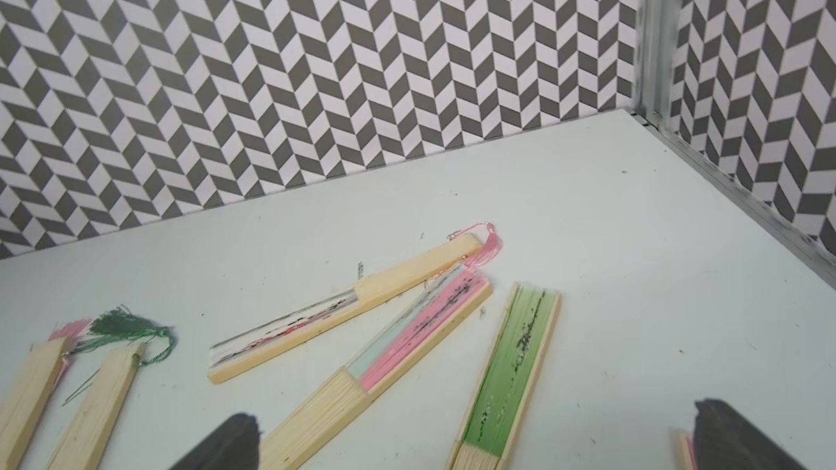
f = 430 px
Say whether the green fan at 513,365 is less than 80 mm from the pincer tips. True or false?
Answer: false
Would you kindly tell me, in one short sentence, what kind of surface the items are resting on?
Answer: They are resting on a flat, whitish tabletop with a few small dark marks.
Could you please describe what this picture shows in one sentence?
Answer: Several folded hand fans, some with pink or green tassels, lie scattered on a pale surface in front of patterned walls, with dark gripper tips at the bottom edge.
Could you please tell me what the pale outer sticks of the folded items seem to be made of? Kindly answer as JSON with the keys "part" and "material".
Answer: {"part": "pale outer sticks", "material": "wood or bamboo"}
